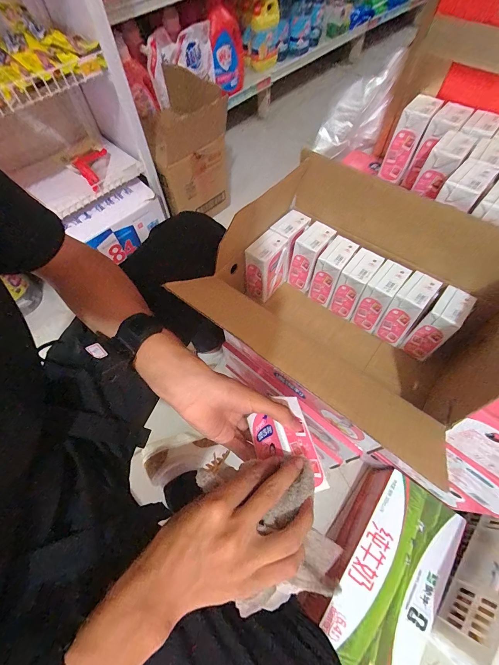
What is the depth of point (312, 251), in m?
0.49
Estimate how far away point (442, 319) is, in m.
0.41
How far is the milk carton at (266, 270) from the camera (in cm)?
50.0
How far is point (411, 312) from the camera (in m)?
0.43
